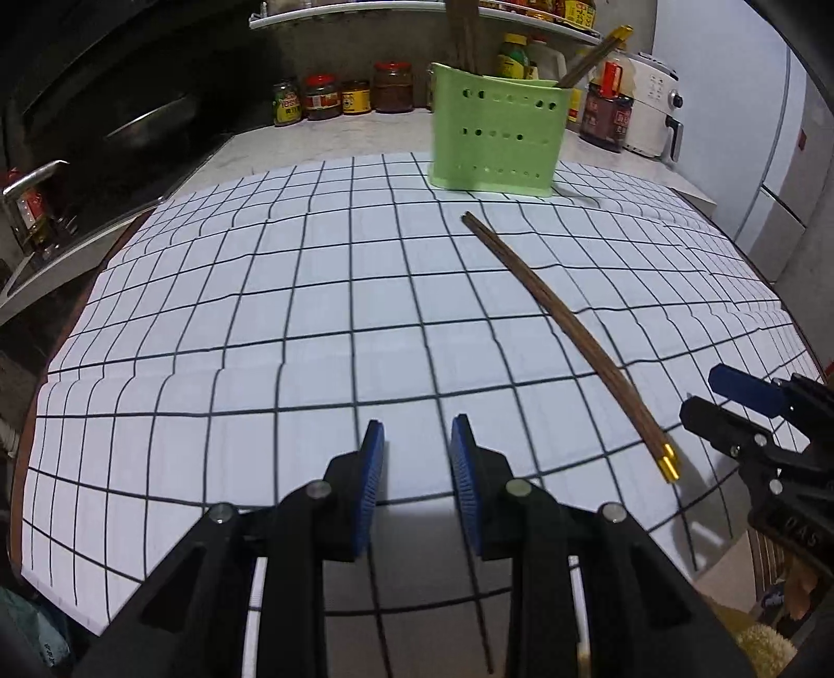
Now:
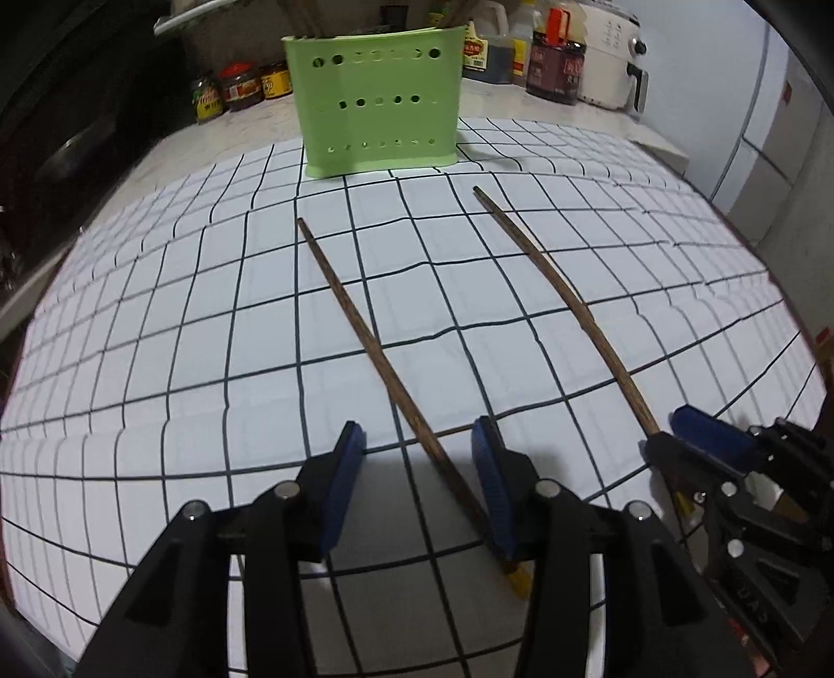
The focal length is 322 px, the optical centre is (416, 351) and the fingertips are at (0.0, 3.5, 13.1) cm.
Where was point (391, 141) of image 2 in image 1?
[507, 169]
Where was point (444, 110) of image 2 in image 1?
[550, 152]
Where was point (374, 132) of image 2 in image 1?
[497, 160]
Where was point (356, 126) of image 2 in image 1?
[484, 152]
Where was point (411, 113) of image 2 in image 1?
[526, 150]
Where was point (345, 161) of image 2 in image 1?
[469, 179]
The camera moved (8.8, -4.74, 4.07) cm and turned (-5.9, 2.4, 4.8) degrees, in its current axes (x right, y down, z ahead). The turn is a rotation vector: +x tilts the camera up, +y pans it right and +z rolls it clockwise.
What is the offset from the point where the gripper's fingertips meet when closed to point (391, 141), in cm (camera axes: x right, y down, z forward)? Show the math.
Match in image 1: (507, 169)
Lens distortion: too large to triangulate
Estimated depth ≈ 22.8 cm
Right of the camera ≈ -2.1 cm
Down from the camera ≈ -17.7 cm
From the fingertips = (right, down, depth) - fingertips = (-2.1, -17.7, 22.8) - (0.0, 3.5, 13.1) = (-2.1, -21.2, 9.7) cm
Is that point where the fingertips would close? no
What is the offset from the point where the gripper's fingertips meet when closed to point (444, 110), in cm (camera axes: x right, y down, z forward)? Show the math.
Match in image 1: (550, 152)
Lens distortion: too large to triangulate
Estimated depth ≈ 20.9 cm
Right of the camera ≈ 2.4 cm
Down from the camera ≈ -19.9 cm
From the fingertips = (right, down, depth) - fingertips = (2.4, -19.9, 20.9) - (0.0, 3.5, 13.1) = (2.4, -23.4, 7.8) cm
Is that point where the fingertips would close? no
